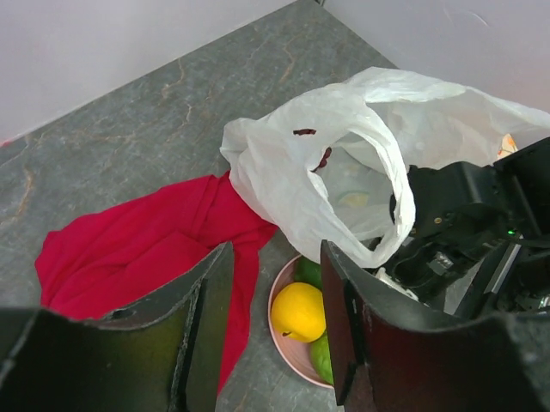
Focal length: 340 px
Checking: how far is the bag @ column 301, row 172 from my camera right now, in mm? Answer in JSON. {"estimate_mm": 344}
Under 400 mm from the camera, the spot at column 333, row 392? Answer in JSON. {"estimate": false}
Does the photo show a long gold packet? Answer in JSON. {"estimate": false}
